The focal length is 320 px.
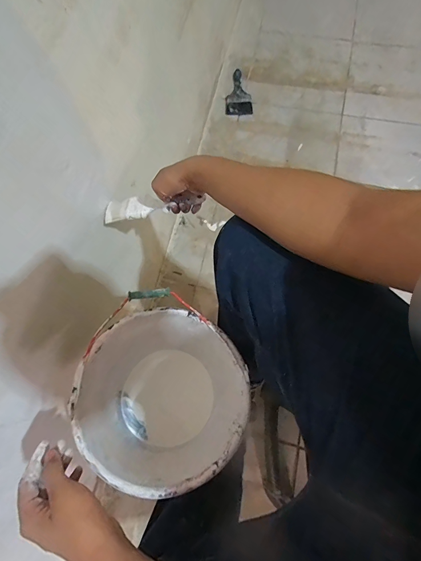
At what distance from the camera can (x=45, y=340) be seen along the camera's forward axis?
0.546 metres

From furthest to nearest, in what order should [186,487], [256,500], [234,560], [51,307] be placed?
[256,500], [51,307], [186,487], [234,560]

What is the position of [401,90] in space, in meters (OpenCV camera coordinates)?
(0.733, -0.728, 1.219)

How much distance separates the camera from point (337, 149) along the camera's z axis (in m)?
1.130

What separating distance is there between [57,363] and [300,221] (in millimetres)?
514

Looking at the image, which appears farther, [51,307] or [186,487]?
[51,307]

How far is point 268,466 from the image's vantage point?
76.7cm

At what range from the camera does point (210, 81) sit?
1187mm

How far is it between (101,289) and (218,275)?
344mm

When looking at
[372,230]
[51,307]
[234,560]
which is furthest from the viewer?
[51,307]

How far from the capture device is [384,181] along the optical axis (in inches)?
44.30

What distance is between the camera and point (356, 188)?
13.28 inches

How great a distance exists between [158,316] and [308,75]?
1.268 m

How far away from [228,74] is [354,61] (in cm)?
49.4

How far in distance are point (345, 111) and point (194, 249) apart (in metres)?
0.774

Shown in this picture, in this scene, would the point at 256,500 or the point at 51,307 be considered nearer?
the point at 51,307

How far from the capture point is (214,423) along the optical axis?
61.1 cm

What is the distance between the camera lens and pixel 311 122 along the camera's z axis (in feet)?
3.912

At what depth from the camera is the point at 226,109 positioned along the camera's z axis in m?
1.228

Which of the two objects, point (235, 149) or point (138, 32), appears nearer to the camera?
point (138, 32)

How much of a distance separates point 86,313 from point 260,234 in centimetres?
44.9

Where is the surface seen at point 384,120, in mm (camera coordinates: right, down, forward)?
(646, -593, 1177)

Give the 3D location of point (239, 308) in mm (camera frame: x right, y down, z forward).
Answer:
(40, 40, 446)
